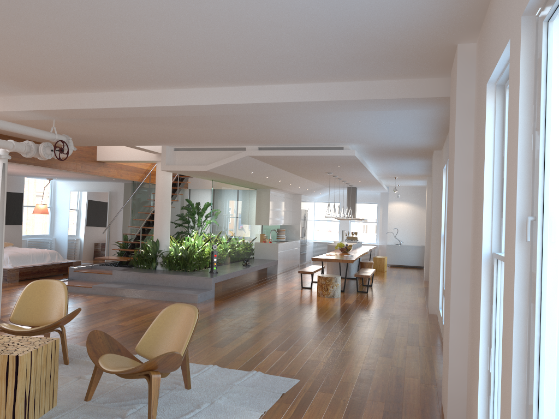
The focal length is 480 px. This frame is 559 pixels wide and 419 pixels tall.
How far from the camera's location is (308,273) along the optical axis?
10246 mm

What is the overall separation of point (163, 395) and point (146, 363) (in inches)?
29.8

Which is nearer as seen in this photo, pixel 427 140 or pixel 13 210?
pixel 427 140

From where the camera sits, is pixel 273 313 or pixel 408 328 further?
pixel 273 313

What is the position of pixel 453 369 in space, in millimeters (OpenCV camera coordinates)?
(1240, 1139, 3442)

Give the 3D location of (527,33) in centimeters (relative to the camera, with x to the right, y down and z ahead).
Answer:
(98, -69, 191)

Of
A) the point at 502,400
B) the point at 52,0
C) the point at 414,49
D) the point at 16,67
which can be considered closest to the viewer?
the point at 502,400

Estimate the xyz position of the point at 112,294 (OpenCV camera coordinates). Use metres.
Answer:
(-2.98, 1.52, 8.66)

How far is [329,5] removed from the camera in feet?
9.64

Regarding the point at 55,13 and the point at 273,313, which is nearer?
the point at 55,13

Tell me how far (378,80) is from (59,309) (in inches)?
157

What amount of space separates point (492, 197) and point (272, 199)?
10.6 meters

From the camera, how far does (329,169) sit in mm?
9983

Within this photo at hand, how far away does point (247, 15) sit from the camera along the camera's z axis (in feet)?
10.2

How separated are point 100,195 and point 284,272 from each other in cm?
571

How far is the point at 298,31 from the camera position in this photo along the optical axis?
336 cm

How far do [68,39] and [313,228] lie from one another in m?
14.1

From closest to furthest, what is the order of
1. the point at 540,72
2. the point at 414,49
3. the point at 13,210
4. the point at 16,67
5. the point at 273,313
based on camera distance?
the point at 540,72
the point at 414,49
the point at 16,67
the point at 273,313
the point at 13,210

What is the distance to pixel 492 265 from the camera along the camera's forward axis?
2814 mm

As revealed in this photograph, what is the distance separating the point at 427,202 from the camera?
12.6 meters

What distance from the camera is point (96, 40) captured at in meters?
3.68

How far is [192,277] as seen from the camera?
8.89 meters

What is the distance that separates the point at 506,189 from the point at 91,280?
8.83m
